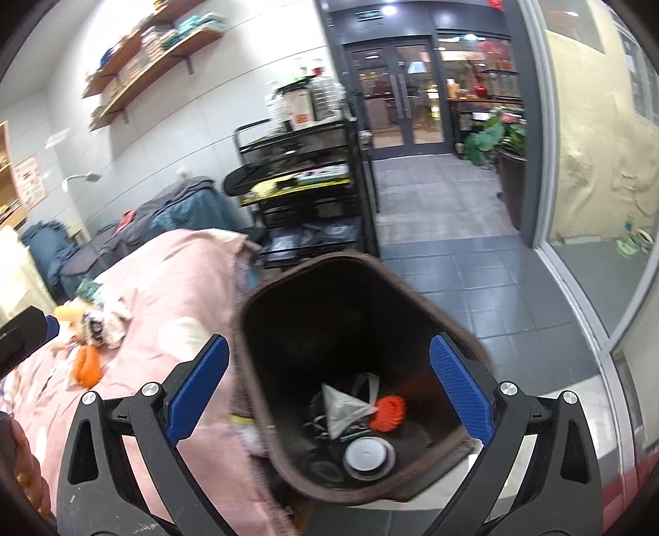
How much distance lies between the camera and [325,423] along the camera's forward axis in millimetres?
435

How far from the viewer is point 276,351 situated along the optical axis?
378 millimetres

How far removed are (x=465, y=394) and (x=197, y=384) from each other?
0.098 metres

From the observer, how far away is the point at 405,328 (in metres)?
0.318

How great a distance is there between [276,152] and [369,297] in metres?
0.560

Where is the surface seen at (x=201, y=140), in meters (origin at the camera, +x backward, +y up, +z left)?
(-1.175, 0.715, 0.727)

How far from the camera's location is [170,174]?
1333mm

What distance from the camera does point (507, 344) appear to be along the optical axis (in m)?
0.798

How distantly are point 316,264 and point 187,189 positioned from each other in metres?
1.020

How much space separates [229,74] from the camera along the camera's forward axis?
929mm

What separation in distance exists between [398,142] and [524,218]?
10.289ft

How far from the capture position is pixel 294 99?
591 millimetres

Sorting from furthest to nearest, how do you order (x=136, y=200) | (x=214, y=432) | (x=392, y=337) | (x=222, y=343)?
(x=136, y=200) → (x=392, y=337) → (x=214, y=432) → (x=222, y=343)

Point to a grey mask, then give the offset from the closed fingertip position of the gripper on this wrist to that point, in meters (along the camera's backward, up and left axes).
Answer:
(342, 408), offset (-0.262, -0.208, -0.020)

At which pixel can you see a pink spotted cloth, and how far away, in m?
(181, 271), 0.335 m

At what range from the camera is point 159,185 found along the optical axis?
139.4cm

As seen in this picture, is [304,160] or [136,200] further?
[136,200]

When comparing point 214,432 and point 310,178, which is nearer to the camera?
point 214,432

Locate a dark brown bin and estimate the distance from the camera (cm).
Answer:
[457,330], 22.2 cm

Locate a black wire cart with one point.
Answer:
(305, 185)

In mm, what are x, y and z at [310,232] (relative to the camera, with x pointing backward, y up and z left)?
(-854, 118, 67)

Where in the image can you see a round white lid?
[365,454]

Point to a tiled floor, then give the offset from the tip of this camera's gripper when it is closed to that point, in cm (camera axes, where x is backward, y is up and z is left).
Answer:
(445, 218), offset (-179.9, 44.2, -95.4)
